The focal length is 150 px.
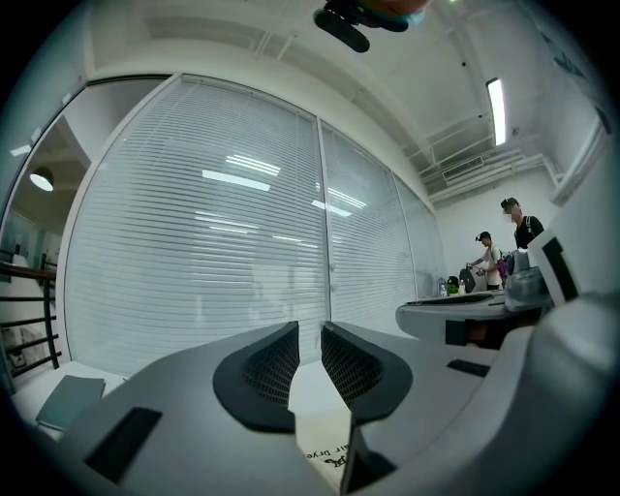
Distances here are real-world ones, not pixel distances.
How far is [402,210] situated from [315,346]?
5.224 feet

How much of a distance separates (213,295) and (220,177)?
17.97 inches

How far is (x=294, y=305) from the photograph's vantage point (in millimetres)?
565

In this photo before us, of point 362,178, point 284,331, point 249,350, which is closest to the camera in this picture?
point 249,350

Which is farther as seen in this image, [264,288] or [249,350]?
[264,288]

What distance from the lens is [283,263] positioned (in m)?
0.581

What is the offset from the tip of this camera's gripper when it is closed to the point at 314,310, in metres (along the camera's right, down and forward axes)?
(0.016, 0.219, 0.501)

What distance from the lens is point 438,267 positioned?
1939 mm

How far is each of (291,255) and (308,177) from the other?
1.500 ft

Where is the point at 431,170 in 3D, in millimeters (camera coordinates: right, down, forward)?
(2791, -1776, 2503)

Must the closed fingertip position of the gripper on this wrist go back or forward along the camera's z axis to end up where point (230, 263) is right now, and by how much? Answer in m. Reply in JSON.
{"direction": "forward", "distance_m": 0.361}

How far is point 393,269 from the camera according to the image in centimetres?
104.5

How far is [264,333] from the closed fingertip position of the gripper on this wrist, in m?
0.046

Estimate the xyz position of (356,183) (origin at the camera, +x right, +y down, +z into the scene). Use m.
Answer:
(0.356, -0.495, 1.020)

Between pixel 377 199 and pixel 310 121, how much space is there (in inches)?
33.45

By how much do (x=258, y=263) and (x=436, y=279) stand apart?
2.492 metres

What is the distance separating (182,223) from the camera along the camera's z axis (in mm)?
404

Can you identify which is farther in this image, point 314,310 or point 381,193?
point 381,193

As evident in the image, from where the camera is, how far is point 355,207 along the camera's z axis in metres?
0.928

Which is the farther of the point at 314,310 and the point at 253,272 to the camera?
the point at 314,310

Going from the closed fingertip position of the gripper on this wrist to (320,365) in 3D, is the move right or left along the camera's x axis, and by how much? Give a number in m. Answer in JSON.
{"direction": "right", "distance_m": 0.037}

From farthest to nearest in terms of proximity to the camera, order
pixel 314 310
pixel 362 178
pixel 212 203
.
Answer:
pixel 362 178 > pixel 314 310 > pixel 212 203

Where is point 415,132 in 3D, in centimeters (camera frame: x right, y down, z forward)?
(188.7, -207.8, 183.1)

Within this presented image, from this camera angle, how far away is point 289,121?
31.87 inches

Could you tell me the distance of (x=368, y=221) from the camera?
984mm

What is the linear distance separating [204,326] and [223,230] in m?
0.336

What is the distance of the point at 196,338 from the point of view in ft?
1.143
